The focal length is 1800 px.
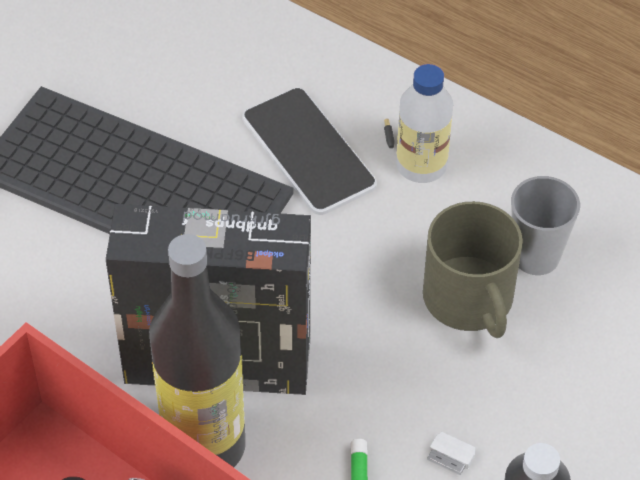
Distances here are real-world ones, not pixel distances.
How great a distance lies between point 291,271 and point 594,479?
35.1cm

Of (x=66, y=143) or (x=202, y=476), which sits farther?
(x=66, y=143)

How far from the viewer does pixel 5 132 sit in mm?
1868

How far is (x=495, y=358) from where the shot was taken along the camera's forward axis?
1.721 meters

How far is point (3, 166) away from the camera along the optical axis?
1841 millimetres

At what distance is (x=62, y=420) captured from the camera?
5.492 feet

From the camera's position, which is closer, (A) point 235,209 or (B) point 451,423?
(B) point 451,423

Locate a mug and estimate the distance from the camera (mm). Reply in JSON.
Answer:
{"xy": [472, 251], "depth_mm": 1780}

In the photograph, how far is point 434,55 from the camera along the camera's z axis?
2.929 m

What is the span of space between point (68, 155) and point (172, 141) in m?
0.107

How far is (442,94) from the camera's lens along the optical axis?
1769 millimetres

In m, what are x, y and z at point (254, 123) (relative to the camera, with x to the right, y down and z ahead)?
(-0.068, -0.122, 1.884)

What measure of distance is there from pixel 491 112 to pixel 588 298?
9.94 inches

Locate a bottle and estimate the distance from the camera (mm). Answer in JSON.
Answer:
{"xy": [198, 356], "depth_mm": 1487}

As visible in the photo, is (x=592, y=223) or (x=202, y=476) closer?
(x=202, y=476)

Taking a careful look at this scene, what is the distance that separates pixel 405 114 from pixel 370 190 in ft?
0.323

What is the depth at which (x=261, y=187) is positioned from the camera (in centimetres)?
182.6

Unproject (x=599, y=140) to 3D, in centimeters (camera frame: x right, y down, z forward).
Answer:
(43.7, -15.6, 282.3)

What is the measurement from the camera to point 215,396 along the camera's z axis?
1.534 metres
